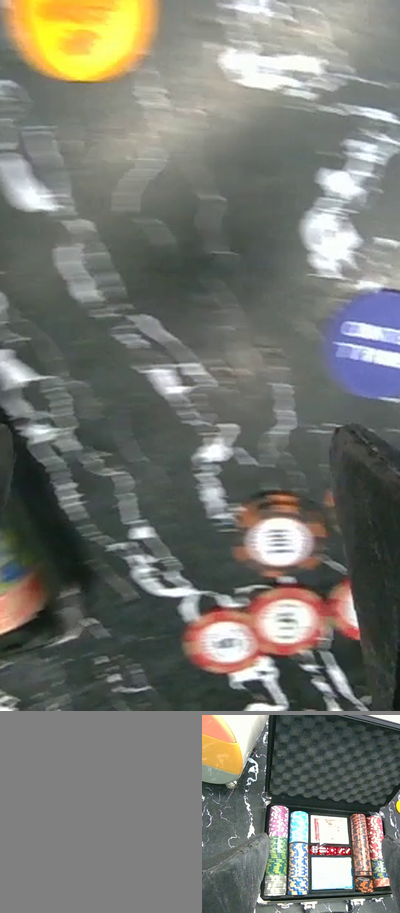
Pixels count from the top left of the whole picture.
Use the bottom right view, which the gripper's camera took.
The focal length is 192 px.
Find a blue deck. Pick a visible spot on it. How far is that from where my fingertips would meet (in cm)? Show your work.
Where the fingertips would meet: pixel (325, 838), depth: about 14.9 cm
Blue deck: pixel (331, 872), depth: about 40.4 cm
Ahead = object depth - fingertip depth = 40.4 - 14.9 = 25.5 cm
Right of the fingertips: about 1.0 cm
Down from the fingertips: about 10.3 cm
Total distance = sqrt(ahead^2 + right^2 + down^2) = sqrt(25.5^2 + 1.0^2 + 10.3^2) = 27.5 cm
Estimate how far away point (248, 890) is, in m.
0.109
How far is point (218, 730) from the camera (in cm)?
26.2
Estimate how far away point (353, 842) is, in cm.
44.0
